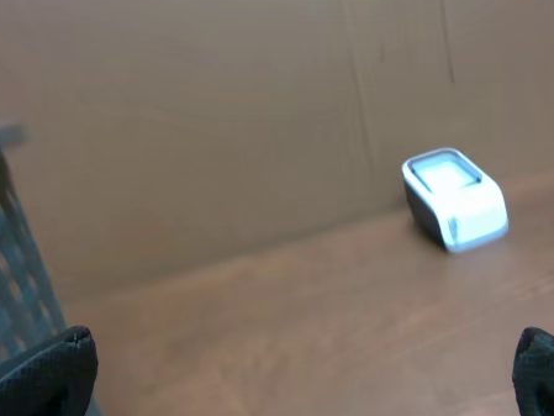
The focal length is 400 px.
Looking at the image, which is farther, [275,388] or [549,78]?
[549,78]

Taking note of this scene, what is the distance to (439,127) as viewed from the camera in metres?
0.601

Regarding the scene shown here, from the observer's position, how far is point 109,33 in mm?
551

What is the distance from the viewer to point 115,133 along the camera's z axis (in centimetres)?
59.0

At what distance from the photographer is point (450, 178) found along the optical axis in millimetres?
535

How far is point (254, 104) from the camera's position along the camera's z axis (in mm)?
583

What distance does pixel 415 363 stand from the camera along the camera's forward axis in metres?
0.365

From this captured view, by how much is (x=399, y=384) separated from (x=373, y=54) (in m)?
0.436

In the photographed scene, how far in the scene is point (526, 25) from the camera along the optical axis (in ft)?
1.840

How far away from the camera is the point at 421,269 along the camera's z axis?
20.00 inches

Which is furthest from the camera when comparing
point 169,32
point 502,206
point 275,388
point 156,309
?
point 156,309

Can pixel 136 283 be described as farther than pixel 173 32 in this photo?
Yes

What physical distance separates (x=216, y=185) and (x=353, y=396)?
36.9 centimetres

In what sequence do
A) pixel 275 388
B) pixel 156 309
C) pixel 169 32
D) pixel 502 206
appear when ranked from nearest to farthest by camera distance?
pixel 275 388
pixel 502 206
pixel 169 32
pixel 156 309

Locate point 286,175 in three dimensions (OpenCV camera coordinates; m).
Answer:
(0.016, -0.049, 0.615)

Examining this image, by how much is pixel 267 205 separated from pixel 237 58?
21.9 cm

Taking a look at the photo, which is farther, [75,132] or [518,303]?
[75,132]

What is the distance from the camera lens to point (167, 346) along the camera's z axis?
51.6 cm

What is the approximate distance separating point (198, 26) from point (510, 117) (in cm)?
48.3

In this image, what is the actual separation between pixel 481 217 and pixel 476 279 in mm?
76

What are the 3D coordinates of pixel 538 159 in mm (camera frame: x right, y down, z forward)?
(422, -78, 619)

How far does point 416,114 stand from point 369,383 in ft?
1.318

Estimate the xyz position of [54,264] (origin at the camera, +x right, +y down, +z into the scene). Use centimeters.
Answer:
(-34.7, 8.9, 64.3)
